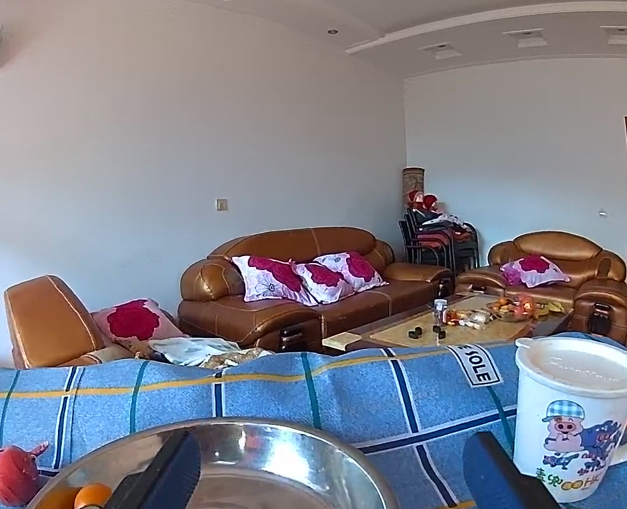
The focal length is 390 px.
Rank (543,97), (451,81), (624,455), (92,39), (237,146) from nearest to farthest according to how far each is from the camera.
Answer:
(624,455) → (92,39) → (237,146) → (543,97) → (451,81)

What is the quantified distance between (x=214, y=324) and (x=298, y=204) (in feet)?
5.074

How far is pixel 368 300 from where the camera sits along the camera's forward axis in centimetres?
265.9

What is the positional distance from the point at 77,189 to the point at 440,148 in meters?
3.757

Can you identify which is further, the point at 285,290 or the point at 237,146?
the point at 237,146

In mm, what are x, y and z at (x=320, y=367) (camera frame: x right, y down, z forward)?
(6, 99, 334)

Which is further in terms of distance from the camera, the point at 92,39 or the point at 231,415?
the point at 92,39

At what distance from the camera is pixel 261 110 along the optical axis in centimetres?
318.7

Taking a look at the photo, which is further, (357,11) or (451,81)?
(451,81)

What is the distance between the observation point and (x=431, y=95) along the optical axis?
14.309 feet

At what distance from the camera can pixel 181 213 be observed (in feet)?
8.852

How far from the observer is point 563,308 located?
193.3 cm

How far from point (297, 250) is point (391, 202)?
68.68 inches

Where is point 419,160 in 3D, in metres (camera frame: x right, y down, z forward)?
(1.254, -1.166, 4.542)

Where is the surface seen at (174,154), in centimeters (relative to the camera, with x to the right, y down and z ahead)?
(-99.2, -75.0, 264.8)

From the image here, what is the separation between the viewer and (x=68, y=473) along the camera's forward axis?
0.205 m

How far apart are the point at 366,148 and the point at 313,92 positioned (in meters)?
0.882

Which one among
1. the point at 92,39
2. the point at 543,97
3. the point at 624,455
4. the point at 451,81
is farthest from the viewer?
the point at 451,81

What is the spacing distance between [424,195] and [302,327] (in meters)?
2.603

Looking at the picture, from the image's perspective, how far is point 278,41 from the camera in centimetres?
328.5

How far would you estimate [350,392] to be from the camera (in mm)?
308

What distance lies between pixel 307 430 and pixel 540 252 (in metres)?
3.650

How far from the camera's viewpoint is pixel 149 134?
2.513 m
